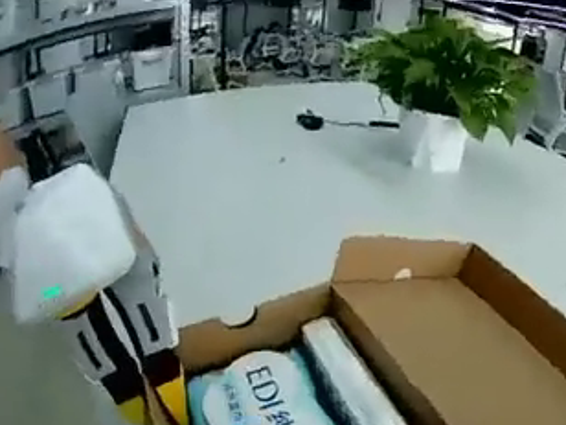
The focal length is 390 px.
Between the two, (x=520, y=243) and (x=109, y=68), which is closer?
(x=520, y=243)

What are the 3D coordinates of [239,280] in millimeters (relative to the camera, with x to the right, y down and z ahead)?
(-53, 80, 461)

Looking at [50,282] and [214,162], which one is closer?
[50,282]

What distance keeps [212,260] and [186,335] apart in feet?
0.795

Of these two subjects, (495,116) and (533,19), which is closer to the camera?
(495,116)

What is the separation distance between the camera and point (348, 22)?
6263 millimetres

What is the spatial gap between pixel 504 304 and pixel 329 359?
17.5cm

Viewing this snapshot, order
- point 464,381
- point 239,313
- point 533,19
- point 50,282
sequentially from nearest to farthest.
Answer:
point 50,282 < point 464,381 < point 239,313 < point 533,19

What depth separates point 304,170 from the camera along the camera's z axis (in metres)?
0.771

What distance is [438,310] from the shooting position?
0.954 feet

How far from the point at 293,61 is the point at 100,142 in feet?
17.325

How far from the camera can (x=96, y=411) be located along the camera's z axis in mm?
296

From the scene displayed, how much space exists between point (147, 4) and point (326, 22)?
503.2cm

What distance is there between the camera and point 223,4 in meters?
2.471

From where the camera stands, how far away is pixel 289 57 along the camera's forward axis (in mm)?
6147

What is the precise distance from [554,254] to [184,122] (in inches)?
42.44

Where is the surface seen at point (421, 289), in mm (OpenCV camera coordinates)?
(120, 66, 316)

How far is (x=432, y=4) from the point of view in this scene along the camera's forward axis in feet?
19.583

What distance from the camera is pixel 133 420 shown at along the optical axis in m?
0.224

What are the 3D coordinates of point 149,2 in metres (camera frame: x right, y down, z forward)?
(-0.807, -1.180, 1.865)

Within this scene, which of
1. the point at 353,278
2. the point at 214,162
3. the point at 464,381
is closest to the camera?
the point at 464,381

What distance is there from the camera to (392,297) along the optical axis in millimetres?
295

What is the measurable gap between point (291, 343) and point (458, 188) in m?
0.538
